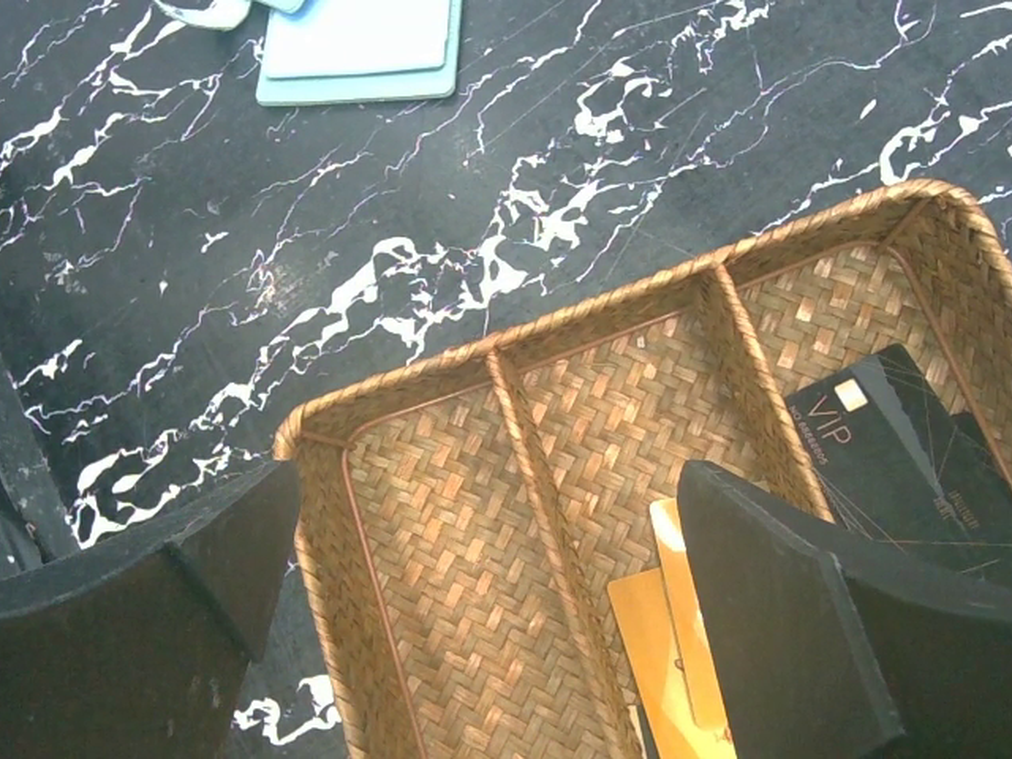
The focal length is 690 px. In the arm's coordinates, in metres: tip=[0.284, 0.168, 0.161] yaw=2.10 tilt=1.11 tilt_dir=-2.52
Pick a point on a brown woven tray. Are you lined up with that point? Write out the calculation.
Brown woven tray: pixel (492, 457)
Spot straight below the gripper: (516, 493)
Gap right in the picture ~ -0.019 m
Gap up in the picture ~ 0.019 m
Picture right, in the arm's axes = (cos(yaw), sin(yaw)) = (cos(2.10), sin(2.10)) = (-0.505, 0.863)
Picture up, in the arm's axes = (-sin(yaw), cos(yaw)) = (-0.863, -0.505)
Move = gap right * picture right + gap up * picture up = -0.019 * (-0.505, 0.863) + 0.019 * (-0.863, -0.505) = (-0.007, -0.026) m
Target = tip + move = (0.284, 0.168) + (-0.007, -0.026) = (0.277, 0.142) m
Length of the move = sqrt((-0.007)**2 + (-0.026)**2) = 0.027 m
Lined up (within 0.02 m)? 0.027 >= 0.02, so no
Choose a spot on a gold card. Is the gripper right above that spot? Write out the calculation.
Gold card: pixel (650, 639)
Spot straight below the gripper: (516, 493)
Gap right in the picture ~ 0.043 m
Gap up in the picture ~ -0.054 m
Picture right, in the arm's axes = (cos(yaw), sin(yaw)) = (cos(2.10), sin(2.10)) = (-0.505, 0.863)
Picture up, in the arm's axes = (-sin(yaw), cos(yaw)) = (-0.863, -0.505)
Move = gap right * picture right + gap up * picture up = 0.043 * (-0.505, 0.863) + (-0.054) * (-0.863, -0.505) = (0.025, 0.064) m
Target = tip + move = (0.284, 0.168) + (0.025, 0.064) = (0.309, 0.232) m
Length of the move = sqrt(0.025**2 + 0.064**2) = 0.069 m
Lined up (within 0.02 m)? 0.069 >= 0.02, so no
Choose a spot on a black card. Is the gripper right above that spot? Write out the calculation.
Black card: pixel (916, 489)
Spot straight below the gripper: (516, 493)
Gap right in the picture ~ 0.144 m
Gap up in the picture ~ 0.000 m
Picture right, in the arm's axes = (cos(yaw), sin(yaw)) = (cos(2.10), sin(2.10)) = (-0.505, 0.863)
Picture up, in the arm's axes = (-sin(yaw), cos(yaw)) = (-0.863, -0.505)
Move = gap right * picture right + gap up * picture up = 0.144 * (-0.505, 0.863) + 0.000 * (-0.863, -0.505) = (-0.073, 0.124) m
Target = tip + move = (0.284, 0.168) + (-0.073, 0.124) = (0.211, 0.292) m
Length of the move = sqrt((-0.073)**2 + 0.124**2) = 0.144 m
Lined up (within 0.02 m)? 0.144 >= 0.02, so no
